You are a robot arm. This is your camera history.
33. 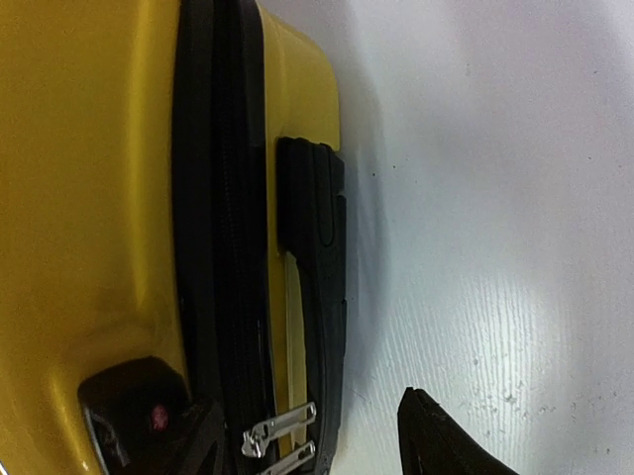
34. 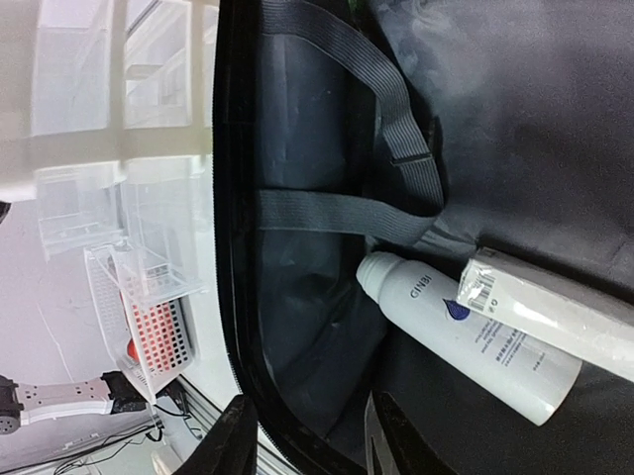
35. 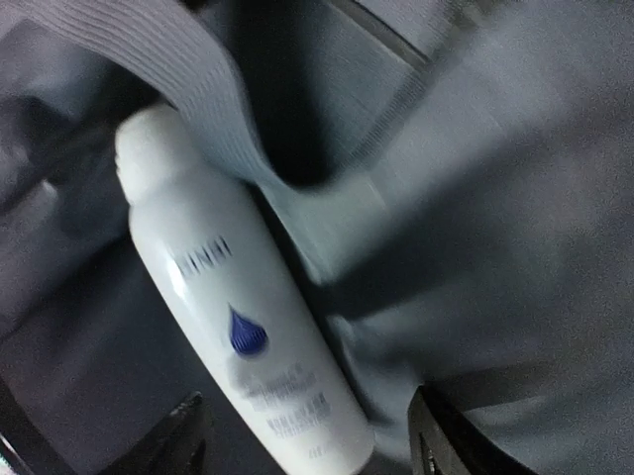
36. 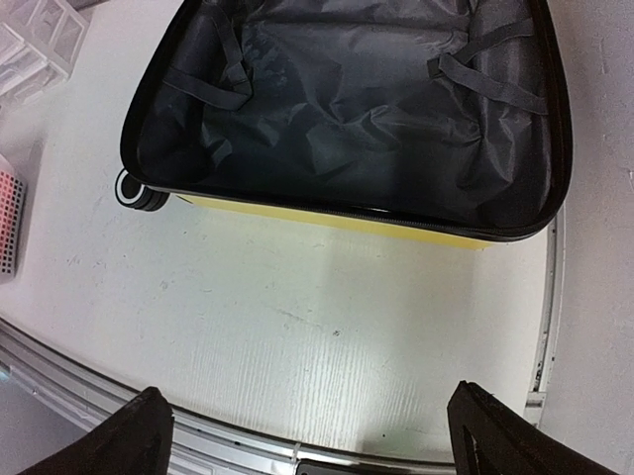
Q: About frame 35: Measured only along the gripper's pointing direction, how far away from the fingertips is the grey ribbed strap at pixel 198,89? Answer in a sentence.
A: In the gripper's forward direction, the gap from the tips to the grey ribbed strap at pixel 198,89 measures 8 millimetres.
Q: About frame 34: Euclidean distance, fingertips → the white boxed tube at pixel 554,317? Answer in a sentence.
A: From the fingertips, the distance to the white boxed tube at pixel 554,317 comes to 120 millimetres.
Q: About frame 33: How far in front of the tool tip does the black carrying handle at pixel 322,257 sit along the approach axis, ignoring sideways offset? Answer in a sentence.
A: For the fingertips to be even with the black carrying handle at pixel 322,257, the arm must advance 79 millimetres.
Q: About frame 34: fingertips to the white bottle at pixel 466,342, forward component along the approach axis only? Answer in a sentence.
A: Looking down the gripper's axis, the fingertips are behind the white bottle at pixel 466,342 by 60 millimetres.
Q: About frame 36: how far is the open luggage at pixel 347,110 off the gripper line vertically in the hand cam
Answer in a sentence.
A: To bring the jaws onto the open luggage at pixel 347,110 vertically in the wrist view, the gripper should travel 59 millimetres up.
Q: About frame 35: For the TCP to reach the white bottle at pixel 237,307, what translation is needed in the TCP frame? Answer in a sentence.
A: The arm brings its fingertips to the white bottle at pixel 237,307 by translating the gripper 22 millimetres to the left, 26 millimetres up and 17 millimetres forward.
